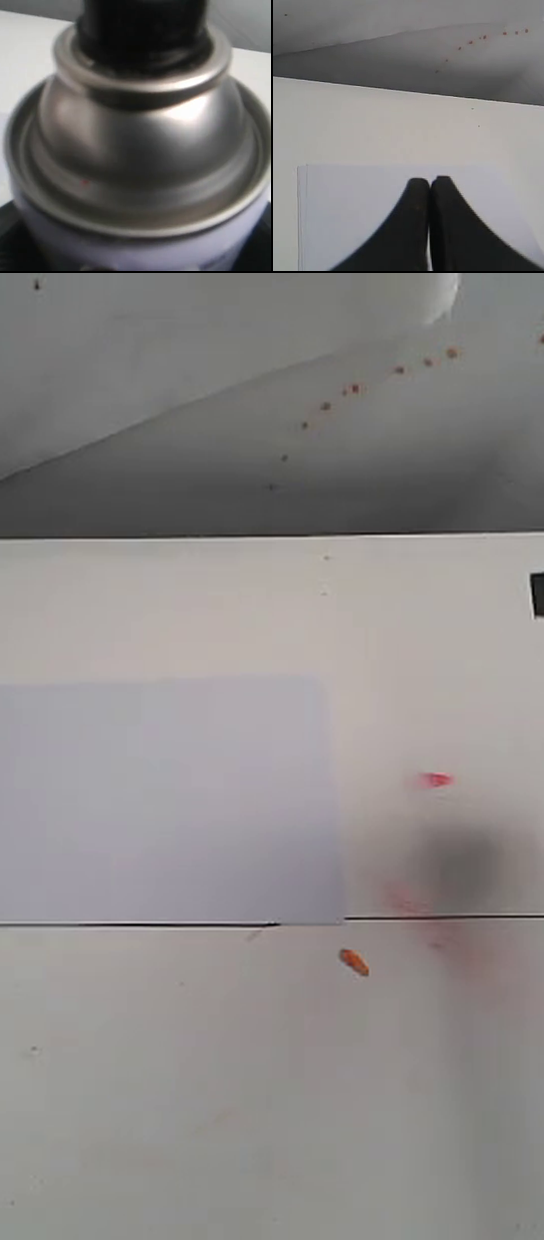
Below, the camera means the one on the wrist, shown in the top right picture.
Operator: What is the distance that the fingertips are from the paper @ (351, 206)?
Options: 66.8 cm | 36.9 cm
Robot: 36.9 cm
